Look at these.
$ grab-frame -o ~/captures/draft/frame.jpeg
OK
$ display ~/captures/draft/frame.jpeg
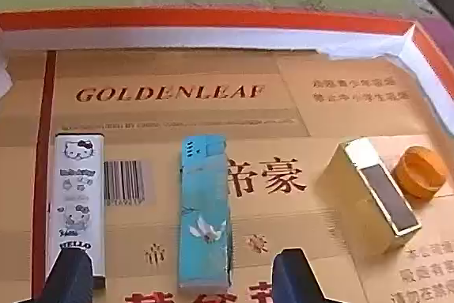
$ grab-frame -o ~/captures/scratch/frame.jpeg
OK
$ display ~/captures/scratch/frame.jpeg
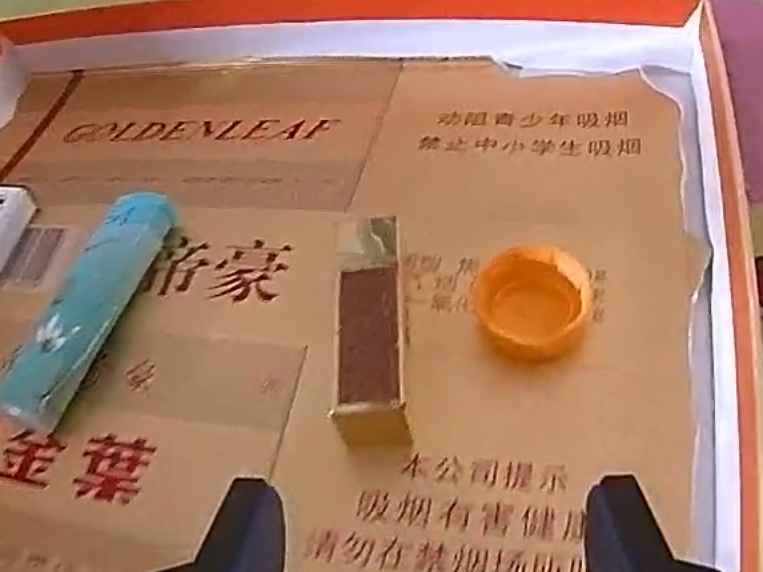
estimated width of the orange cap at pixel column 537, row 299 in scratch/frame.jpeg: 3.2cm
